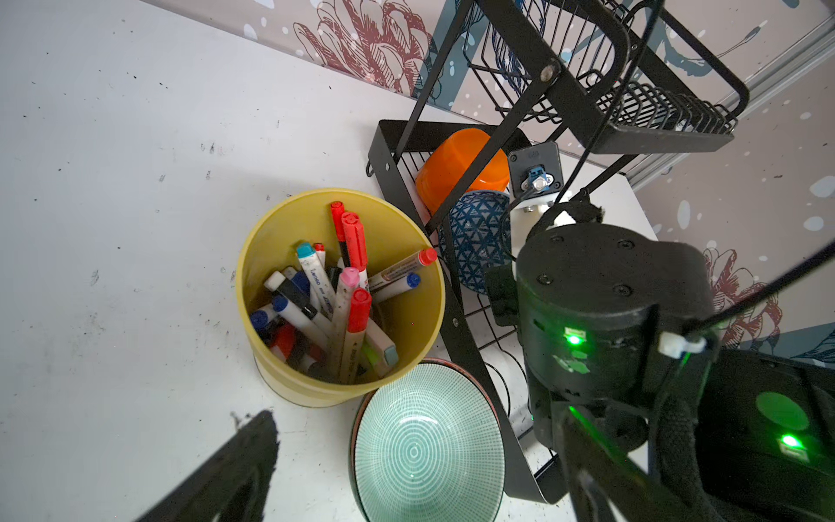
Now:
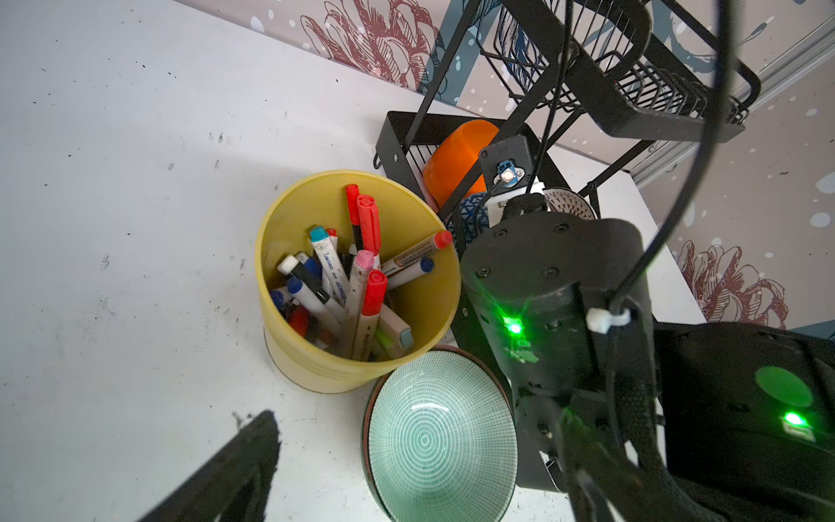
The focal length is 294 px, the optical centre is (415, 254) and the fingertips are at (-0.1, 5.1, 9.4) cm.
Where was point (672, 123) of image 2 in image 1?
[654, 138]
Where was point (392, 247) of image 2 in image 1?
[380, 261]
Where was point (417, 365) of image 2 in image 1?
[405, 378]
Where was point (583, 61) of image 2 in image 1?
[565, 79]
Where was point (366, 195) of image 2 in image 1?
[351, 212]
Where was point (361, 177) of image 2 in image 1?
[346, 194]
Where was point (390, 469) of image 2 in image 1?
[378, 482]
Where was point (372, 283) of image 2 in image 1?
[356, 302]
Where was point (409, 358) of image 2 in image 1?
[395, 376]
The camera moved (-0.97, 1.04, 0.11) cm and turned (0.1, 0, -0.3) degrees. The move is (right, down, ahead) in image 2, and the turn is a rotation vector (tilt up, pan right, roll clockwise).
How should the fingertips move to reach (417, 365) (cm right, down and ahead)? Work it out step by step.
Same point in image 1: (405, 378)
Lens distortion: small, but non-square pixels can throw off triangulation
Depth ≈ 23.5 cm
Right of the camera ≈ 0.1 cm
Down from the camera ≈ 8.3 cm
Offset = (right, down, depth) − fingertips = (0.1, 8.3, 23.5) − (-0.1, 5.1, 9.4) = (0.2, 3.2, 14.1) cm
If I closed now, would that point be between the fingertips? no
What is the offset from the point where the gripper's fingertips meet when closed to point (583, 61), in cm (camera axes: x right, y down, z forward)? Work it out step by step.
Same point in image 1: (565, 79)
Lens distortion: small
With the camera's turn undone = (565, 79) rotated by (-0.1, 0, 0.3) degrees = (566, 80)
Shift in y = 80 − 61 = 19 px
Pixels from centre = 80 − 254 = -174 px
Depth = (focal length × move down − pixels from centre × move ahead) / shift = (294 × 1.04 − (-174) × 0.11) / 19 = (305.76 − (-19.14)) / 19 = 324.9 / 19 = 17.1 cm
Right of the camera ≈ 9.8 cm
Down from the camera ≈ -10.5 cm
Offset = (right, down, depth) − fingertips = (9.8, -10.5, 17.1) − (-0.1, 5.1, 9.4) = (9.9, -15.6, 7.7) cm
If I closed now, would that point be between the fingertips? no
